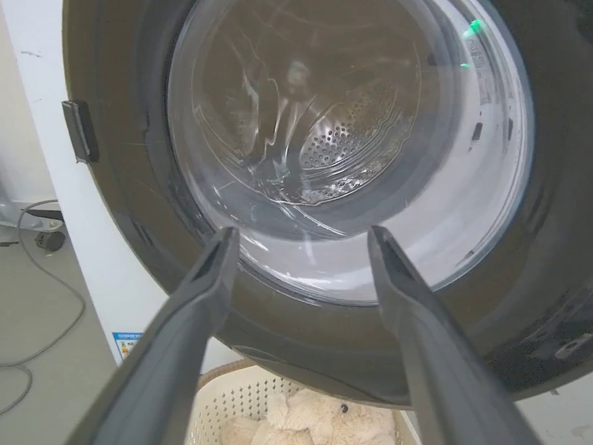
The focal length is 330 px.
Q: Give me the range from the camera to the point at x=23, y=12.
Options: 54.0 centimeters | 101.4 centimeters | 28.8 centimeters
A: 28.8 centimeters
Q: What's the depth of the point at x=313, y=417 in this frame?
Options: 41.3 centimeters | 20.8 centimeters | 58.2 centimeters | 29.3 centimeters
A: 41.3 centimeters
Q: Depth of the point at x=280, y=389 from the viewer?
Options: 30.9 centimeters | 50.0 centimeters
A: 50.0 centimeters
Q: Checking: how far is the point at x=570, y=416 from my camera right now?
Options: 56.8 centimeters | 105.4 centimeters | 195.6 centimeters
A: 56.8 centimeters
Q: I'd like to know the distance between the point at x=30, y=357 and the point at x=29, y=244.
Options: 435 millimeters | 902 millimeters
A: 435 millimeters
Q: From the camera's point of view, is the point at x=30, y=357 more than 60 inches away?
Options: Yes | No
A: No
